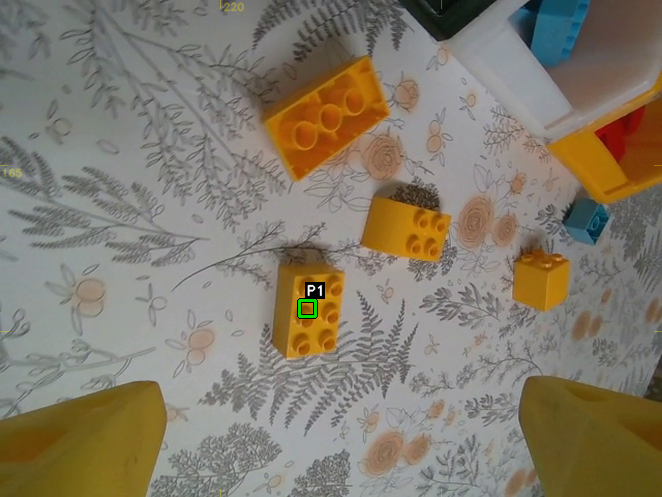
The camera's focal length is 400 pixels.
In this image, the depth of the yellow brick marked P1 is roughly 21.5 centimeters.
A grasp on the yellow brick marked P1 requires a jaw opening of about 3.5 centimeters.
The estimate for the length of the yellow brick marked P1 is 5.0 centimeters.
